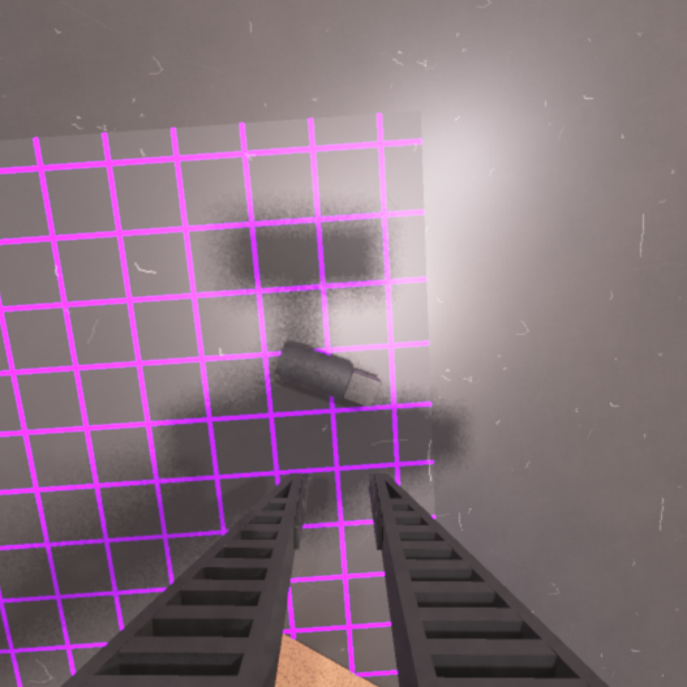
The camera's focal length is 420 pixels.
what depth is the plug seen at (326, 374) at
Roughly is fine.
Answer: Approx. 8in
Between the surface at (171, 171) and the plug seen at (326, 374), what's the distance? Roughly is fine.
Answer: Approx. 5in
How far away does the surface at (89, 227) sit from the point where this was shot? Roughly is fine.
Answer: Approx. 8in
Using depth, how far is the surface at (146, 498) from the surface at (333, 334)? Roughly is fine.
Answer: Approx. 5in
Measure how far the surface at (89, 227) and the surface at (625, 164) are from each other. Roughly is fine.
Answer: Approx. 10in
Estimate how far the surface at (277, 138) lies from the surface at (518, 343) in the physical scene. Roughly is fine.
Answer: Approx. 6in
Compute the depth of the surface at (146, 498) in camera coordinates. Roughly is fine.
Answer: Approx. 9in
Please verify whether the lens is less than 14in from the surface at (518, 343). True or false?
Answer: True
